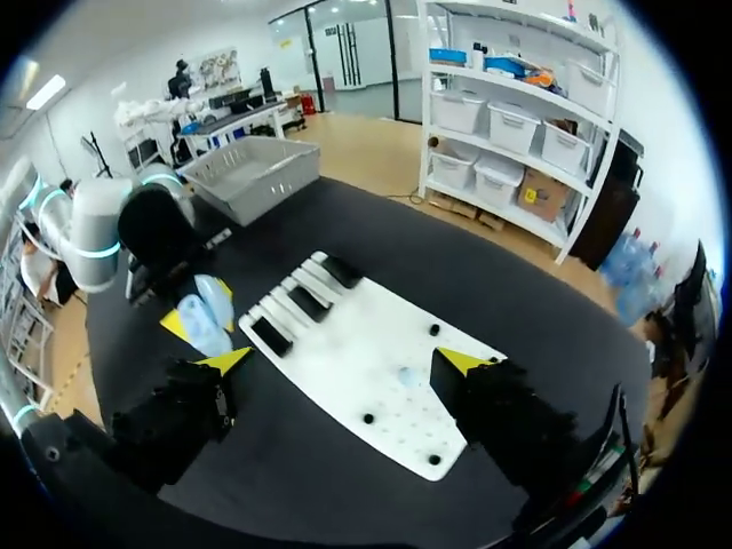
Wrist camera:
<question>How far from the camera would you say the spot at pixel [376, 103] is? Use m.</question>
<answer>Approx. 3.28m</answer>
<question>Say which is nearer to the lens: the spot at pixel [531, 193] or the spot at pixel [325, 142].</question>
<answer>The spot at pixel [531, 193]</answer>
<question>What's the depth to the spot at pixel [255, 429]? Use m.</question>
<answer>Approx. 0.20m</answer>
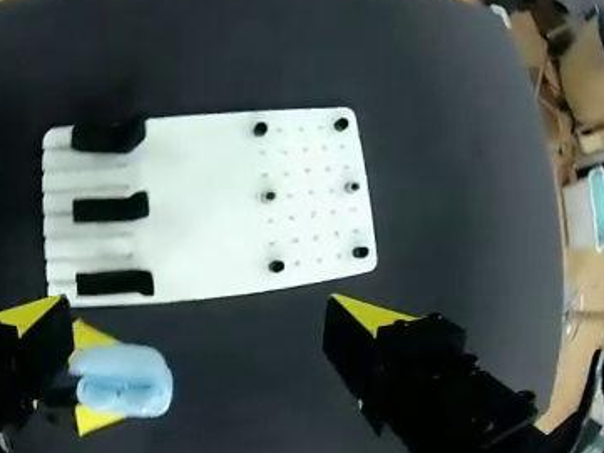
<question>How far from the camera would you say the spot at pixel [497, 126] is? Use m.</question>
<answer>Approx. 0.41m</answer>
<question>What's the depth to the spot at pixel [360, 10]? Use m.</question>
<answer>Approx. 0.36m</answer>
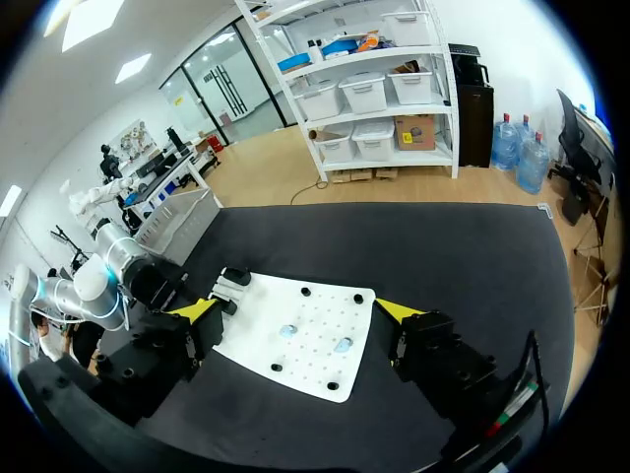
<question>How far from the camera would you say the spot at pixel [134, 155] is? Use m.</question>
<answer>Approx. 3.14m</answer>
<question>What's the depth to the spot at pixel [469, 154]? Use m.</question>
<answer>Approx. 1.23m</answer>
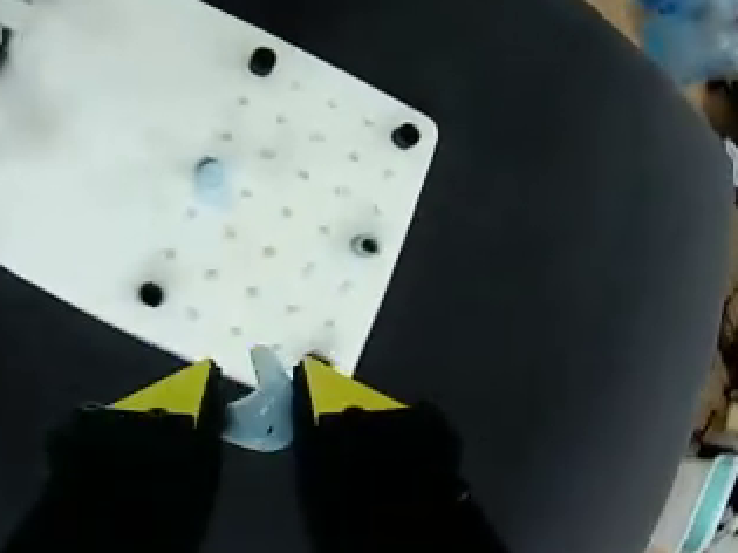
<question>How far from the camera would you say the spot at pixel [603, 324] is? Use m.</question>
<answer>Approx. 0.31m</answer>
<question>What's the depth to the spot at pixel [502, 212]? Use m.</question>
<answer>Approx. 0.27m</answer>
